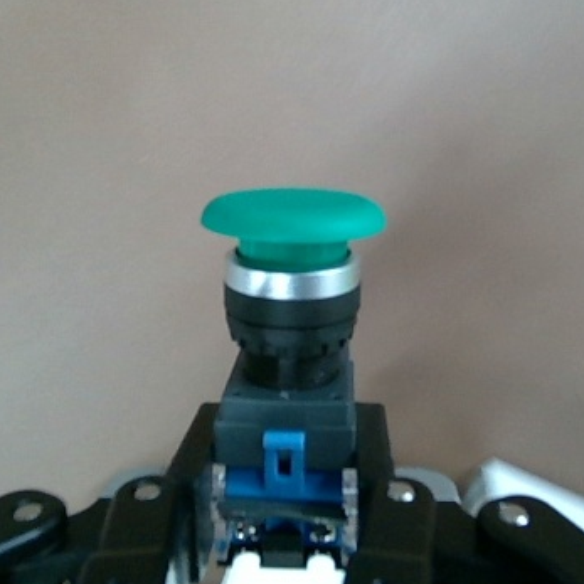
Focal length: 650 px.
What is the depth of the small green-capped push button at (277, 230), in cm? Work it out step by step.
True span ≈ 3.6 cm
Edge pixels: (209, 230), (382, 230)
Apparent span = 382 − 209 = 173 px
Depth = focal length × true span ÷ apparent span = 650 × 3.6 ÷ 173 = 13.5 cm
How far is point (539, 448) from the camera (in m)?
0.479
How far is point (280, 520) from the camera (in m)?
0.138
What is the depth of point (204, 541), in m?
0.132
